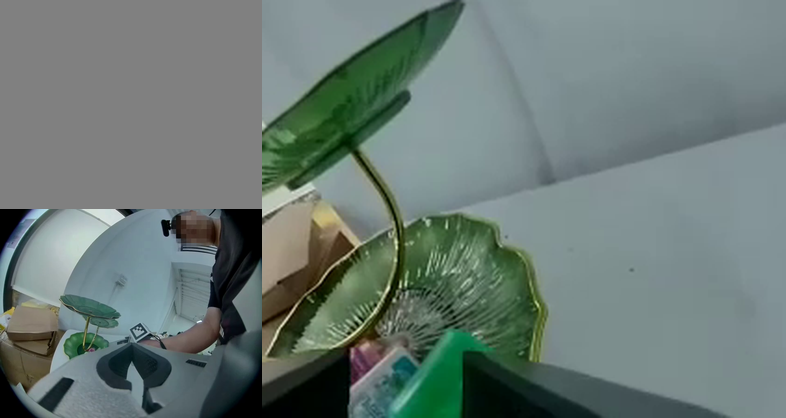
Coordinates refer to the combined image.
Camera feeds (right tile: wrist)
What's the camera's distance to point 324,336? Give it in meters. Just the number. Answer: 0.204
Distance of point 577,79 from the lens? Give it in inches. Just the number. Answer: 13.5
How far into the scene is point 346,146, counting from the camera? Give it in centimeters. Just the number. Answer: 10.1
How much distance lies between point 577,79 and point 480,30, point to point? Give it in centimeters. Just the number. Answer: 12.6
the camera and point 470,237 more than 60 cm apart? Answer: no
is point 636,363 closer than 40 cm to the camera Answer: yes
